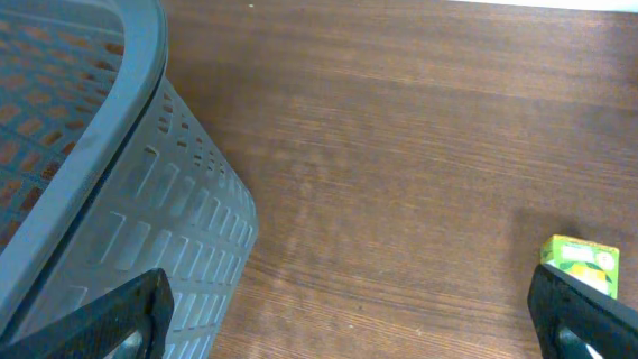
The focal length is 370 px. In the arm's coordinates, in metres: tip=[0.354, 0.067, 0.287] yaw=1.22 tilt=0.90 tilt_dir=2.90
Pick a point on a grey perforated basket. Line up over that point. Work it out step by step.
Grey perforated basket: at (123, 201)
Spot straight below the gripper: (391, 318)
Error right in the picture ~ -0.120 m
Error up in the picture ~ 0.045 m
Picture right, in the arm's axes = (cos(yaw), sin(yaw)) = (cos(1.22), sin(1.22)) = (0.344, 0.939)
Picture up, in the arm's axes = (-sin(yaw), cos(yaw)) = (-0.939, 0.344)
Move = error right * picture right + error up * picture up = -0.120 * (0.344, 0.939) + 0.045 * (-0.939, 0.344) = (-0.084, -0.097) m
Goal = tip + move = (0.354, 0.067) + (-0.084, -0.097) = (0.270, -0.030) m
Distance to move = sqrt((-0.084)**2 + (-0.097)**2) = 0.128 m
Lined up to begin with (within 0.02 m)? 0.128 >= 0.02, so no
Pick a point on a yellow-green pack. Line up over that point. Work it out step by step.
Yellow-green pack: at (584, 258)
Spot straight below the gripper: (391, 318)
Error right in the picture ~ 0.173 m
Error up in the picture ~ 0.047 m
Picture right, in the arm's axes = (cos(yaw), sin(yaw)) = (cos(1.22), sin(1.22)) = (0.344, 0.939)
Picture up, in the arm's axes = (-sin(yaw), cos(yaw)) = (-0.939, 0.344)
Move = error right * picture right + error up * picture up = 0.173 * (0.344, 0.939) + 0.047 * (-0.939, 0.344) = (0.015, 0.179) m
Goal = tip + move = (0.354, 0.067) + (0.015, 0.179) = (0.369, 0.246) m
Distance to move = sqrt(0.015**2 + 0.179**2) = 0.180 m
Lined up to begin with (within 0.02 m)? 0.180 >= 0.02, so no
